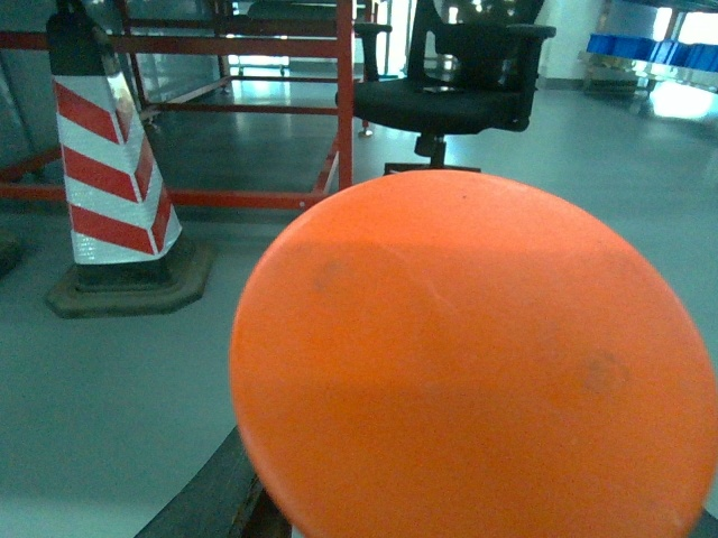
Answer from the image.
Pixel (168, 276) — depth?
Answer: 112.9 cm
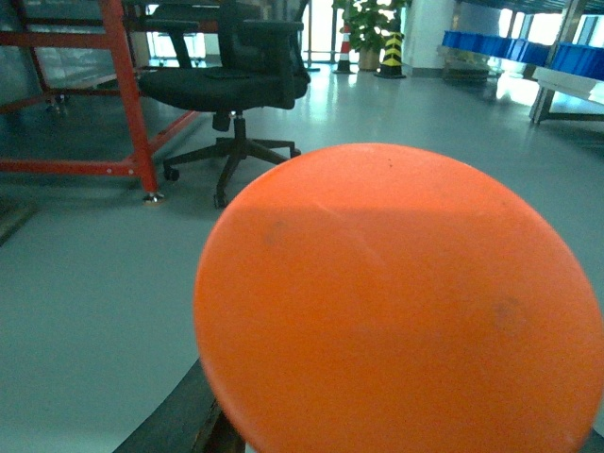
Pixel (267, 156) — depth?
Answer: 158.4 cm
